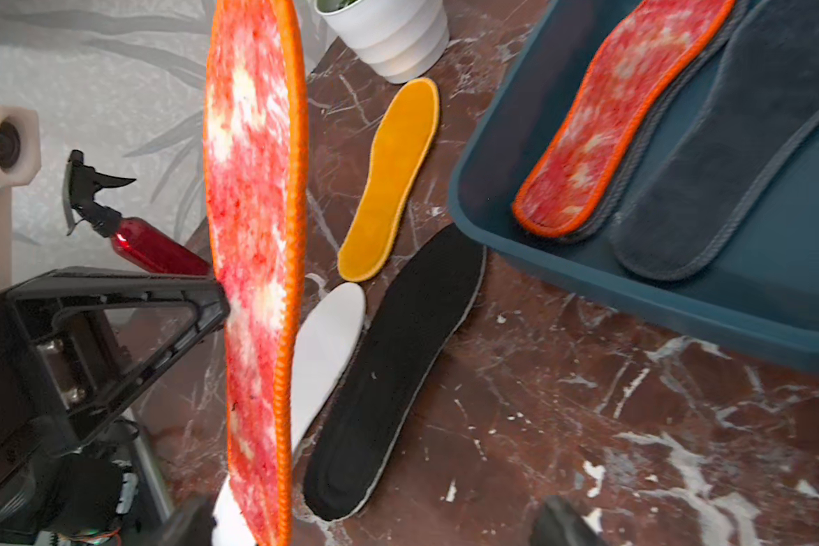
Based on the image, should the gripper go right or left to line up with the dark felt insole @ (810,44)?
right
For moving the dark felt insole @ (810,44) to the white insole @ (331,329), state the direction in the image: up or down.
down
Which way across the photo must the white insole @ (331,329) be dragged so that it reaches the dark felt insole @ (810,44)? Answer right or left.
right
